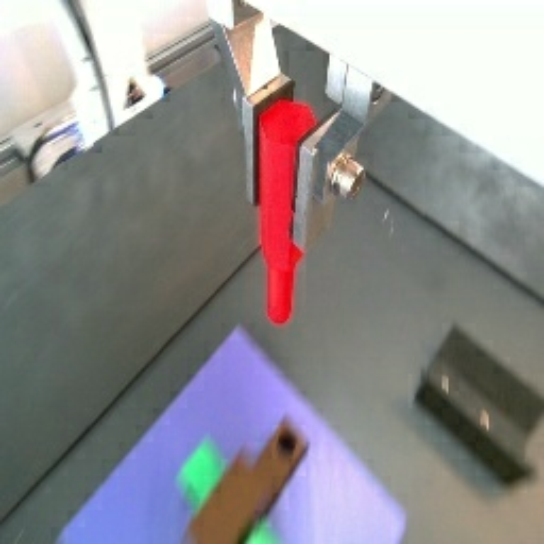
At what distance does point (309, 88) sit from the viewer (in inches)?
23.01

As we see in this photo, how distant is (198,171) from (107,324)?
0.194 meters

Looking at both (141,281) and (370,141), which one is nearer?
(141,281)

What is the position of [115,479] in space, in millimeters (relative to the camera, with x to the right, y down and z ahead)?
(-146, 150, 322)

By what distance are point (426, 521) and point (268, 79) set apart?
380 millimetres

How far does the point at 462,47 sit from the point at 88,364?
429 mm

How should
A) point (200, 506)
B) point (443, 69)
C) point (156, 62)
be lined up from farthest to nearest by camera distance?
point (156, 62) > point (200, 506) > point (443, 69)

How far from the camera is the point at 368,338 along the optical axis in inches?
18.03

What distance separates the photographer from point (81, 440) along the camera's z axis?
39.1 centimetres

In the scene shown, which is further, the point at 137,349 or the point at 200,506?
the point at 137,349

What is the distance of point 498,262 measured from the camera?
51.0 cm

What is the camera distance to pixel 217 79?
18.88 inches

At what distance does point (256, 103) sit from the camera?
0.127m

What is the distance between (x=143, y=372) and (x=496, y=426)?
0.439 metres

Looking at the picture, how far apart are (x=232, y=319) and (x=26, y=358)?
0.242 meters

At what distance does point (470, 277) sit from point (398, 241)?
0.372ft

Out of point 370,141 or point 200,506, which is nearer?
point 200,506

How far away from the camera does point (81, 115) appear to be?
548 mm

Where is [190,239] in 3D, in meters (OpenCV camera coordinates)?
(-0.104, -0.037, 0.461)

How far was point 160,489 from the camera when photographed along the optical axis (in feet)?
1.044

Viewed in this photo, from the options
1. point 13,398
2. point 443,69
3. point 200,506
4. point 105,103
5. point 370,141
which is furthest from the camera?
point 370,141

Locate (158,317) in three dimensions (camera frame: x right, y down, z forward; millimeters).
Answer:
(-141, 43, 438)

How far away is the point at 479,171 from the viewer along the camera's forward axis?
52.0 centimetres
